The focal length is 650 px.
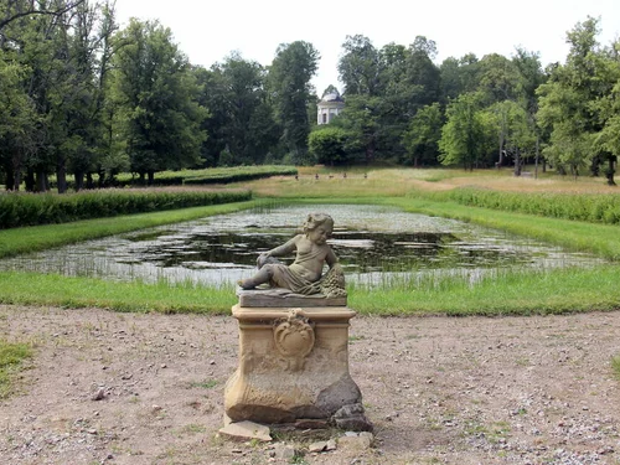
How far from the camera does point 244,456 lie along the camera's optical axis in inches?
191

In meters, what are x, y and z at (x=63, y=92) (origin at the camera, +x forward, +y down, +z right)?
(38.19, -8.34, -14.64)

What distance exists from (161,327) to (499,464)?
18.6ft

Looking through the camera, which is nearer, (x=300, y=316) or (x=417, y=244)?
(x=300, y=316)

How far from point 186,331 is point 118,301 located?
2307mm

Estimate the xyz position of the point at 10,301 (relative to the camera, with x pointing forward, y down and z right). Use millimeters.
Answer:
(10930, 1184, -5106)

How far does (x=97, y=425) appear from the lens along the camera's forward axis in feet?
18.0

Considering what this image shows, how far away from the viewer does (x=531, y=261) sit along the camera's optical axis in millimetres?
18537

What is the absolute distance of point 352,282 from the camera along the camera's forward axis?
14.2m

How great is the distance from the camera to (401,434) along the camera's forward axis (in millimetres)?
5481

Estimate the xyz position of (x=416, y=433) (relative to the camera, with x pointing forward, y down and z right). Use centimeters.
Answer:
(551, 171, 90)

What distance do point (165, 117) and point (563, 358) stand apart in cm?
5229

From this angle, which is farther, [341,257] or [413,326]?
[341,257]

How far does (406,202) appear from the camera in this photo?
4827 centimetres

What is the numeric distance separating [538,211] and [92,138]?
94.3ft

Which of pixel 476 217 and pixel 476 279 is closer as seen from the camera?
pixel 476 279

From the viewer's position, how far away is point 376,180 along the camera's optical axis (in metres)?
63.5

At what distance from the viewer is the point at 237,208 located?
44.1 meters

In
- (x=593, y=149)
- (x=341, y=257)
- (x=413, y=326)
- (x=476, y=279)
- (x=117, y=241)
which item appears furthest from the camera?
(x=593, y=149)

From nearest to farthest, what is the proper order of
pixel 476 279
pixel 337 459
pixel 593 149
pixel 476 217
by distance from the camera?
pixel 337 459 → pixel 476 279 → pixel 476 217 → pixel 593 149

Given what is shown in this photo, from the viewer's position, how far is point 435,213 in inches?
1524

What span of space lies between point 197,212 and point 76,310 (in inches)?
1102

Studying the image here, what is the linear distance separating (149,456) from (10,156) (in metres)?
34.5
